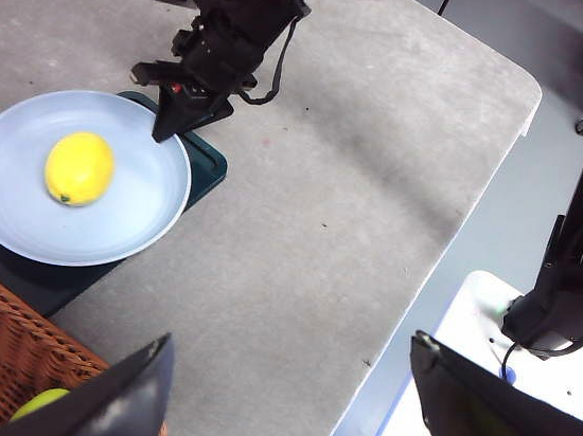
Question: I'm aiming for the lemon: left or right from here?
Answer: Left.

Question: how much distance between gripper fingers and the plate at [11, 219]
I need it in mm.
Answer: About 422 mm.

Question: How far is it, along the gripper's heading, from the fingertips to the lemon (mm)?
Answer: About 346 mm.

